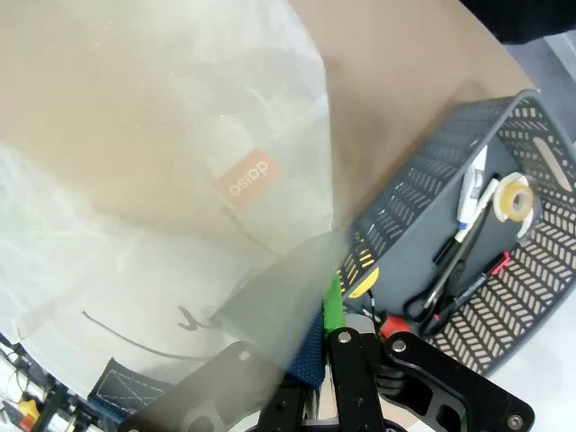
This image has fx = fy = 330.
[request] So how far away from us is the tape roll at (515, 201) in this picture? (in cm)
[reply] It's about 35 centimetres away.
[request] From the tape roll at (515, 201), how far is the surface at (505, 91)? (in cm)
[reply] Around 14 centimetres, point to point.
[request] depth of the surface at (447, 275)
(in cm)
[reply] Depth: 37 centimetres.
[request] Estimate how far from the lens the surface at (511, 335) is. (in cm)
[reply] It's 31 centimetres away.
